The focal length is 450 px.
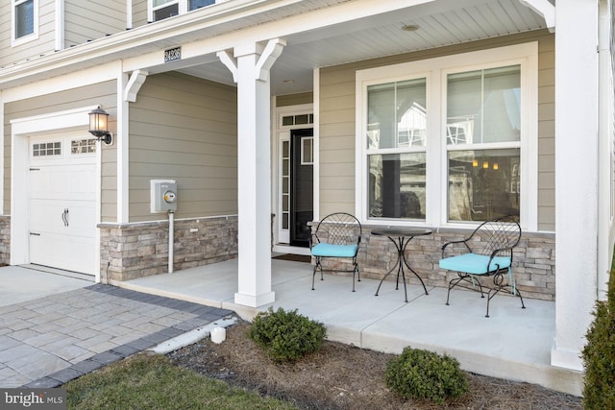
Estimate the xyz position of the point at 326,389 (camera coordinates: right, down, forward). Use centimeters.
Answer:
(12, 115, 278)

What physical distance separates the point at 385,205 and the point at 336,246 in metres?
0.87

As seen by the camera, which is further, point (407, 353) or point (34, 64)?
point (34, 64)

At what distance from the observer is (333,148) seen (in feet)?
18.0

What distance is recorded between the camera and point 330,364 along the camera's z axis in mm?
3090

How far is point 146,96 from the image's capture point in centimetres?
545

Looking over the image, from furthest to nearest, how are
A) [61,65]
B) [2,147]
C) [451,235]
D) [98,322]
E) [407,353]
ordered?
[2,147] > [61,65] > [451,235] > [98,322] > [407,353]

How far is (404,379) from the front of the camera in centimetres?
252

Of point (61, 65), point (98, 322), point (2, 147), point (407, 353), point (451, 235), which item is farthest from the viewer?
point (2, 147)

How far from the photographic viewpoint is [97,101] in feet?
18.1

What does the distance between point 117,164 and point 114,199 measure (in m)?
0.42

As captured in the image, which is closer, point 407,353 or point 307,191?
point 407,353

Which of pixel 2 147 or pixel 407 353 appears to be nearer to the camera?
pixel 407 353

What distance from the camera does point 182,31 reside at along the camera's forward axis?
14.2 ft

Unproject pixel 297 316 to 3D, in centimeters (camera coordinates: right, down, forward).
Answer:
(-7, 82, 327)

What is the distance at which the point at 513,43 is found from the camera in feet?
14.3

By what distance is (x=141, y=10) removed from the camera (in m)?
6.13

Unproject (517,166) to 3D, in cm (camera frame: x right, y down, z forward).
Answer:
(208, -38, 441)

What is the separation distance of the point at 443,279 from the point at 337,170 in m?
1.78

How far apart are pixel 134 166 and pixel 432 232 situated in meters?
3.55

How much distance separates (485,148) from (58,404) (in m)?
4.21

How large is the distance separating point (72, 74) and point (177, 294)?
3339mm

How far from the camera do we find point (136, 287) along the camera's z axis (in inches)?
199
